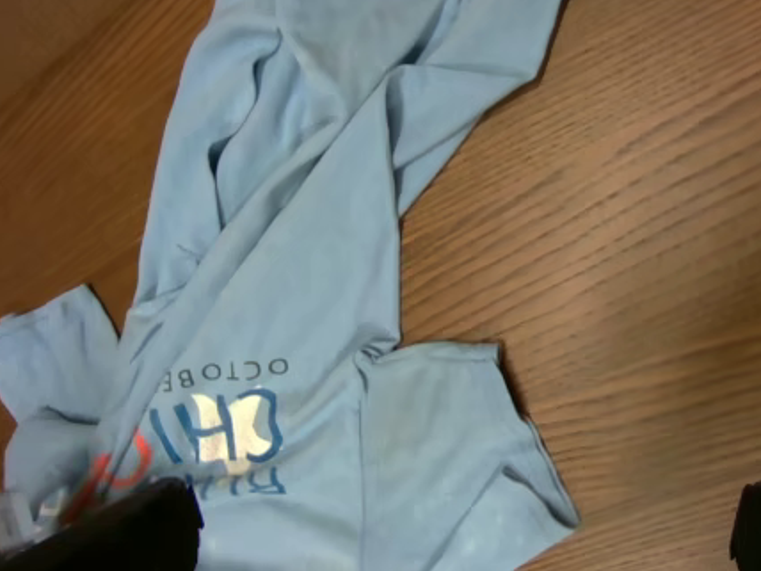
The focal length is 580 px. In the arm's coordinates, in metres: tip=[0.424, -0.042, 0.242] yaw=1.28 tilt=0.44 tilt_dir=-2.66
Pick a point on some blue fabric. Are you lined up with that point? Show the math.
Blue fabric: pixel (354, 449)
Where the gripper would land: (606, 310)
Gap right in the image ≈ -0.166 m
Gap up in the image ≈ -0.104 m
Image right, in the arm's axes = (cos(yaw), sin(yaw)) = (cos(1.28), sin(1.28)) = (0.287, 0.958)
Image up, in the arm's axes = (-sin(yaw), cos(yaw)) = (-0.958, 0.287)
Move = gap right × image right + gap up × image up = -0.166 × (0.287, 0.958) + (-0.104) × (-0.958, 0.287) = (0.052, -0.189) m
Goal = tip + move = (0.424, -0.042) + (0.052, -0.189) = (0.476, -0.231) m
Distance to move = √(0.052² + (-0.189)²) = 0.196 m
Lined up (within 0.02 m)? 0.196 ≥ 0.02, so no
